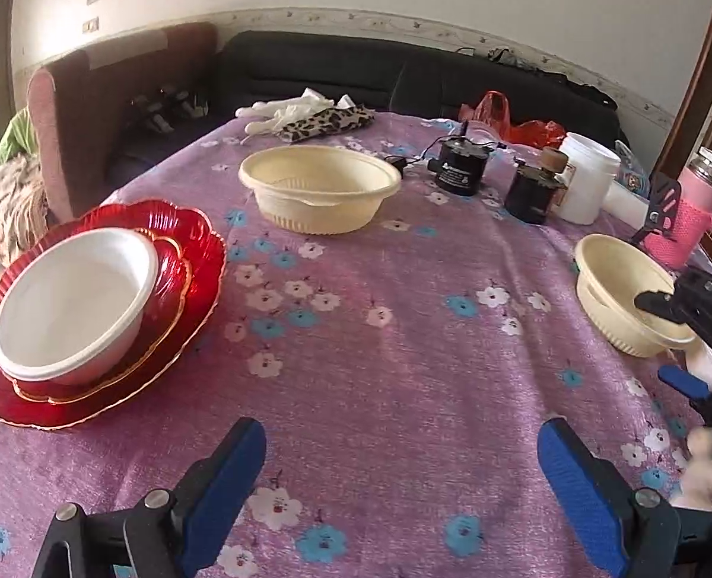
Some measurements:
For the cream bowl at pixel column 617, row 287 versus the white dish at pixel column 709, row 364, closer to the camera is the white dish.
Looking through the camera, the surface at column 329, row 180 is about 15 inches away.
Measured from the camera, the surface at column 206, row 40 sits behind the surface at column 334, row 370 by 45 inches.
